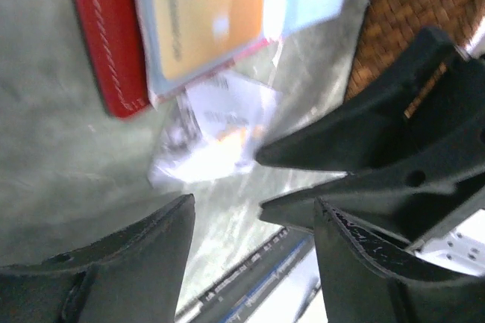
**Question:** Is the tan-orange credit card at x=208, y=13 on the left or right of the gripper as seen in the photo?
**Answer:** left

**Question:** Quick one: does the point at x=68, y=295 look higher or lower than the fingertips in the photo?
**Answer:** lower

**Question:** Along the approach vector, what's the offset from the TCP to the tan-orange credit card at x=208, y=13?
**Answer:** 0.022 meters

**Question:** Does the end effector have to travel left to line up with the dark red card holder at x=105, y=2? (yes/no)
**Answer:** yes

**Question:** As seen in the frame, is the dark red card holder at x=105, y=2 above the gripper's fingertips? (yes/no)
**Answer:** yes

